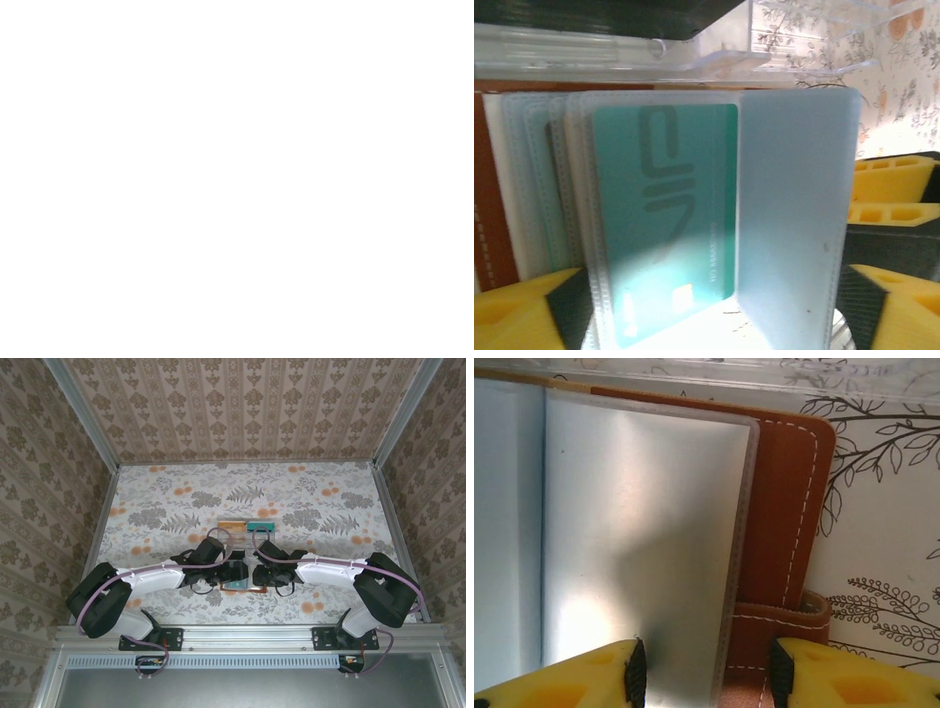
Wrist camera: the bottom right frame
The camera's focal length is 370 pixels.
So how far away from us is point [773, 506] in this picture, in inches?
3.2
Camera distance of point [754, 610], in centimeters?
8.9
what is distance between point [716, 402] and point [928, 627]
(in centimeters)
7.2
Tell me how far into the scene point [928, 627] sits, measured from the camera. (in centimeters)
8.7
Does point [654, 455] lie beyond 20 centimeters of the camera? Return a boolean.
False
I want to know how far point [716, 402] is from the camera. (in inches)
3.3
